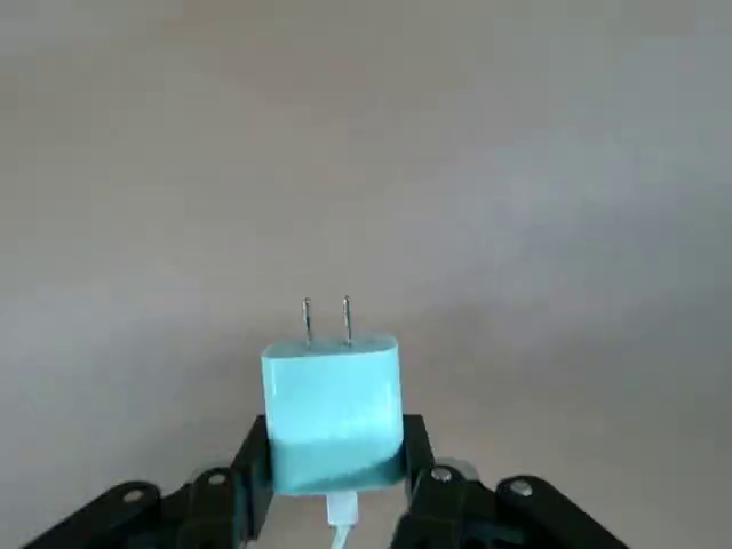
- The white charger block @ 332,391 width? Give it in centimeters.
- 3.9 centimeters
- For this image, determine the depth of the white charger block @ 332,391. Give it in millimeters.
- 125 millimeters
